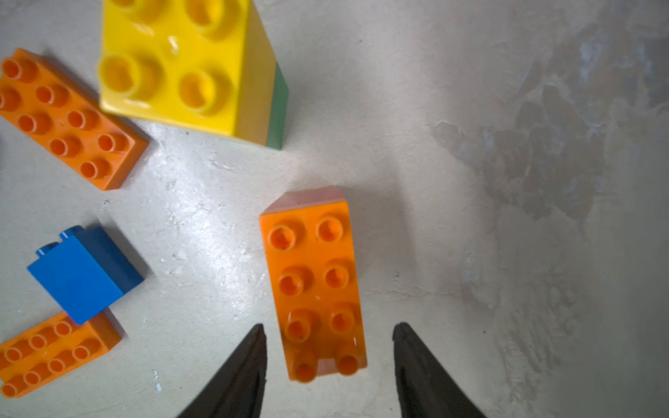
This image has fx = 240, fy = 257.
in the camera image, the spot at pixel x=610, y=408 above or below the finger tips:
below
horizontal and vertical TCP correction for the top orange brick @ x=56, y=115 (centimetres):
left by 14, up by 7
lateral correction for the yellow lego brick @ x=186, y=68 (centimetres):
left by 3
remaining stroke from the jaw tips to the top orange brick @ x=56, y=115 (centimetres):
6
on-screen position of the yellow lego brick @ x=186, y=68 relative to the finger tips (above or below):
above
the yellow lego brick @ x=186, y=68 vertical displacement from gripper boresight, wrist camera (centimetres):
up by 9
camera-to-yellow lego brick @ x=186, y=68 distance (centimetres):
6
